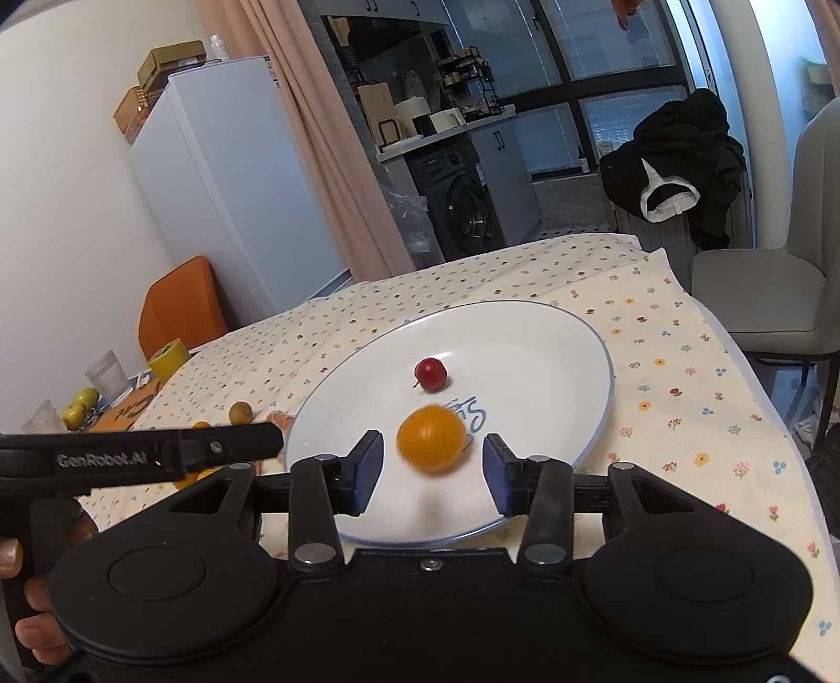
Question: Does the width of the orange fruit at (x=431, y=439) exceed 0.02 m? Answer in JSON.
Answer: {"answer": true}

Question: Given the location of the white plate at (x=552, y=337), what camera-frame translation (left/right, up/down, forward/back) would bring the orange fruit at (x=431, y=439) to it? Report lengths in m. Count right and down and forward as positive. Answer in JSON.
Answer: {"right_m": 0.080, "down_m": -0.053, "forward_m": 0.058}

